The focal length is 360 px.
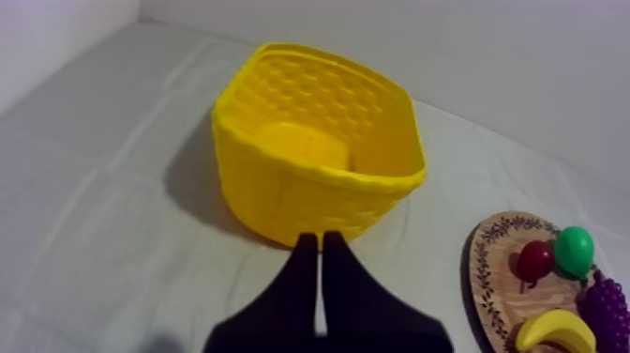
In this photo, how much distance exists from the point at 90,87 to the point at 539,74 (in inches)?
32.77

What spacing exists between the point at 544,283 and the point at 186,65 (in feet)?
2.125

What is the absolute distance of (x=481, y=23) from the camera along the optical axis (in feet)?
1.951

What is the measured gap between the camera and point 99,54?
527 millimetres

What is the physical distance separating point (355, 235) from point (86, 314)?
256 mm

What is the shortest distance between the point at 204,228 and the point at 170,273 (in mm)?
63

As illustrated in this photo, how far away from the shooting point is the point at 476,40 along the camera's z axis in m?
0.617

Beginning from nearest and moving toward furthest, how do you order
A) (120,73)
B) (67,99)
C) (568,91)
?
(67,99)
(120,73)
(568,91)

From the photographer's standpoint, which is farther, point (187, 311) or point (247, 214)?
point (247, 214)

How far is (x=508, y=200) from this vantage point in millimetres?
541

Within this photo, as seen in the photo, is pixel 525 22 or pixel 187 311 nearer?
pixel 187 311

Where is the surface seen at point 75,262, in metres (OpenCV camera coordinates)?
(-0.215, 0.075, 0.268)

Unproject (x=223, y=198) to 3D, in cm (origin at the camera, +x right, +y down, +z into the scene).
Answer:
(-9.7, 2.1, 37.9)

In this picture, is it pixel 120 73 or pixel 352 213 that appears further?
pixel 120 73

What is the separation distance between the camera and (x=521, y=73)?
2.094 feet

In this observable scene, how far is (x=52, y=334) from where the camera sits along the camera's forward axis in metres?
0.212

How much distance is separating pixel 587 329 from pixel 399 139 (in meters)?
0.338

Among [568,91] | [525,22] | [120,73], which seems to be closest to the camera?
[120,73]

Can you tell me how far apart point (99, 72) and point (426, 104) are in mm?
619

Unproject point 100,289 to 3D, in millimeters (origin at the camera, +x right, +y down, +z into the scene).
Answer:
(-181, 94, 258)

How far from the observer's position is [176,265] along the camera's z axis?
302 millimetres

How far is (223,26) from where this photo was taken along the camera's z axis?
0.657 meters

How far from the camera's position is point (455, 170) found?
0.559 m
